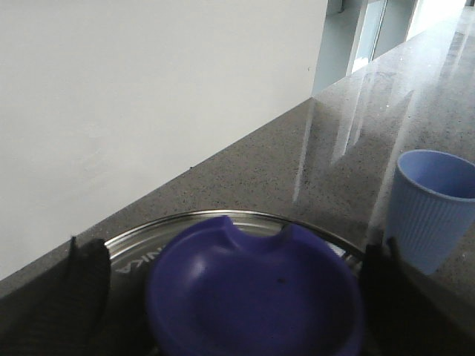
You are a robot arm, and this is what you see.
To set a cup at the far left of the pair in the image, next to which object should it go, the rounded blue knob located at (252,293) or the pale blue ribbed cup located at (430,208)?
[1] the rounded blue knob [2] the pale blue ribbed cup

[1]

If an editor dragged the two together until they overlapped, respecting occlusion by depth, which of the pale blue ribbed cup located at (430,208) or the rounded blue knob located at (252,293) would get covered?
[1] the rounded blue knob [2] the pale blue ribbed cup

[2]

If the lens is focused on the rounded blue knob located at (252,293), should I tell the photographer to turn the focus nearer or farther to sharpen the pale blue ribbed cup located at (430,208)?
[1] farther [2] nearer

[1]

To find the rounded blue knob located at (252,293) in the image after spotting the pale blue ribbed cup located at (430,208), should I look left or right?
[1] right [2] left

[2]

